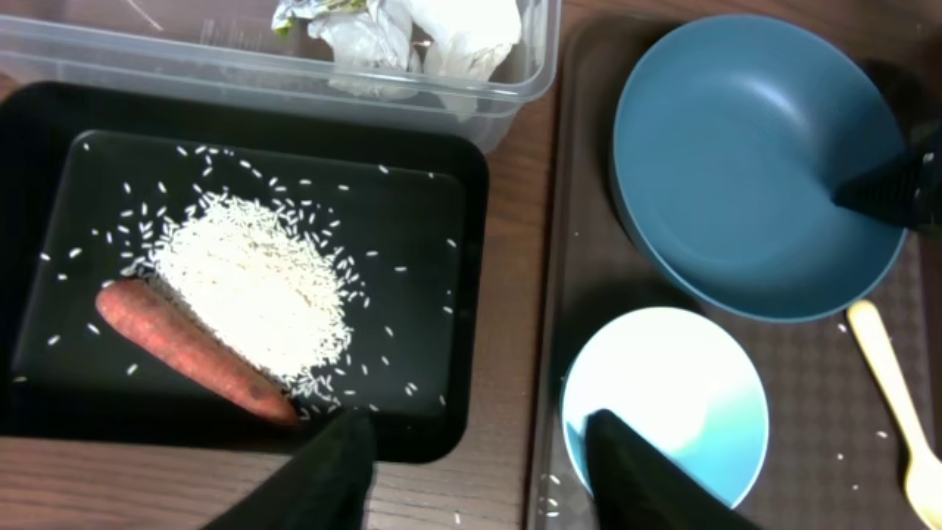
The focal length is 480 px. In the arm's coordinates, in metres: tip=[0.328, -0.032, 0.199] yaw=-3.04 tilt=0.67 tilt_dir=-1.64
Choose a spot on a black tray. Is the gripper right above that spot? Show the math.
Black tray: pixel (61, 398)
Going straight down, the gripper lands at: (426, 387)
Error right in the image ≈ -0.207 m
Error up in the image ≈ -0.008 m
Image right, in the arm's axes = (cos(yaw), sin(yaw)) = (cos(-3.04), sin(-3.04)) = (-0.995, -0.101)
Image up, in the arm's axes = (-sin(yaw), cos(yaw)) = (0.101, -0.995)
Move = error right × image right + error up × image up = -0.207 × (-0.995, -0.101) + (-0.008) × (0.101, -0.995) = (0.205, 0.029) m
Goal = tip + move = (0.328, -0.032) + (0.205, 0.029) = (0.533, -0.003) m
Length of the move = √(0.205² + 0.029²) = 0.207 m
Lined up (within 0.02 m)? 0.207 ≥ 0.02, so no
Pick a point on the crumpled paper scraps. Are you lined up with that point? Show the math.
Crumpled paper scraps: pixel (465, 27)
Going straight down, the gripper lands at: (426, 387)
Error right in the image ≈ 0.014 m
Error up in the image ≈ 0.210 m
Image right, in the arm's axes = (cos(yaw), sin(yaw)) = (cos(-3.04), sin(-3.04)) = (-0.995, -0.101)
Image up, in the arm's axes = (-sin(yaw), cos(yaw)) = (0.101, -0.995)
Move = error right × image right + error up × image up = 0.014 × (-0.995, -0.101) + 0.210 × (0.101, -0.995) = (0.007, -0.210) m
Goal = tip + move = (0.328, -0.032) + (0.007, -0.210) = (0.335, -0.242) m
Length of the move = √(0.007² + (-0.210)²) = 0.210 m
Lined up (within 0.02 m)? 0.210 ≥ 0.02, so no
